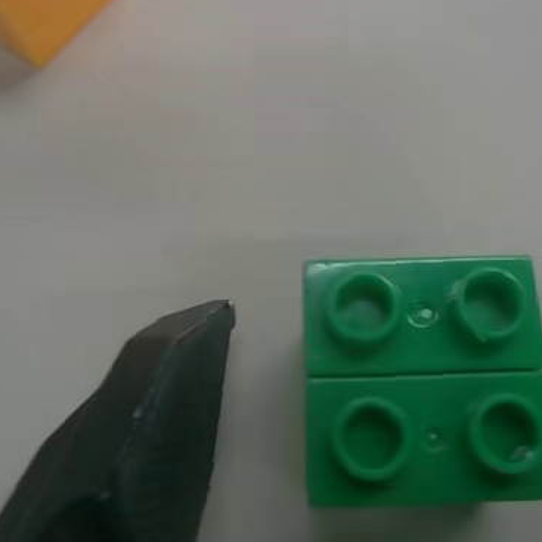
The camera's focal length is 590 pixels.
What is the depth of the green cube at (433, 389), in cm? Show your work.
Real span ≈ 3.6 cm
Edge pixels: (430, 259), (437, 505)
Apparent span = sqrt((437 - 430)^2 + (505 - 259)^2) = 246 px
Depth = focal length * real span / apparent span = 590 * 3.6 / 246 = 8.6 cm
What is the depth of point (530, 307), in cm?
8.9
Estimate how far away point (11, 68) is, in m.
0.140
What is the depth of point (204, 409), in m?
0.084
